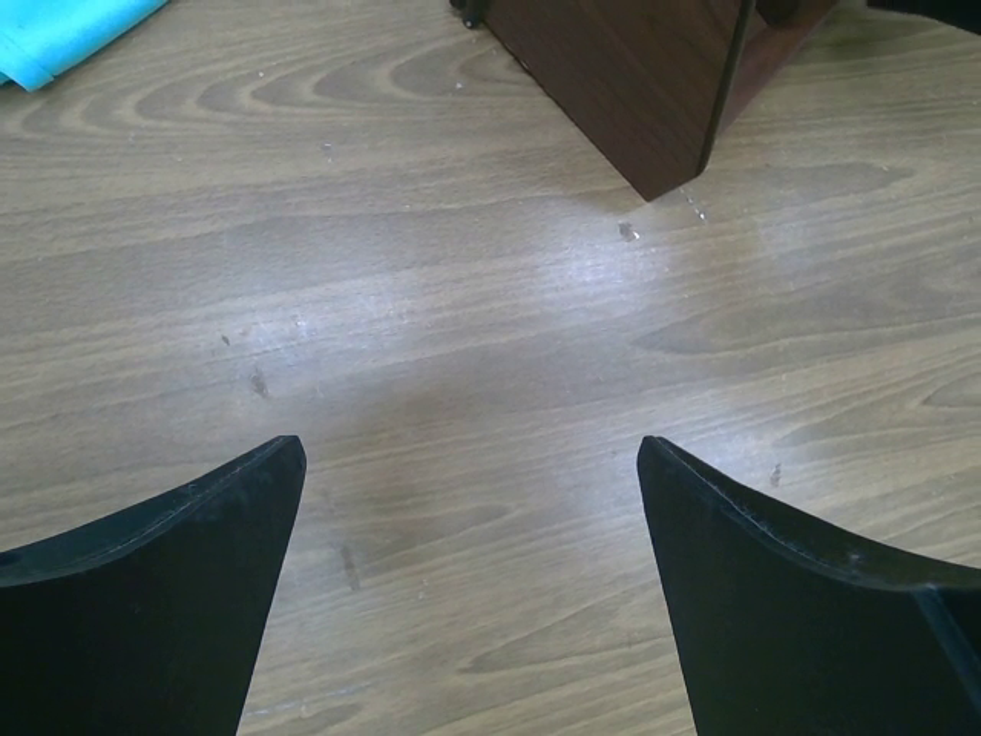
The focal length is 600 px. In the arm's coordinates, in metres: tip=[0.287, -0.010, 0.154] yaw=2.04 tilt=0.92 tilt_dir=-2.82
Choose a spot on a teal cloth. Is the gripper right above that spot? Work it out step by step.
Teal cloth: pixel (46, 34)
Going straight down, the gripper lands at: (426, 425)
Gap right in the picture ≈ -0.156 m
Gap up in the picture ≈ 0.160 m
Picture right, in the arm's axes = (cos(yaw), sin(yaw)) = (cos(2.04), sin(2.04)) = (-0.452, 0.892)
Picture up, in the arm's axes = (-sin(yaw), cos(yaw)) = (-0.892, -0.452)
Move = gap right × picture right + gap up × picture up = -0.156 × (-0.452, 0.892) + 0.160 × (-0.892, -0.452) = (-0.072, -0.211) m
New position = tip + move = (0.287, -0.010) + (-0.072, -0.211) = (0.215, -0.221) m
Distance to move = √((-0.072)² + (-0.211)²) = 0.223 m
Lined up (within 0.02 m)? 0.223 ≥ 0.02, so no
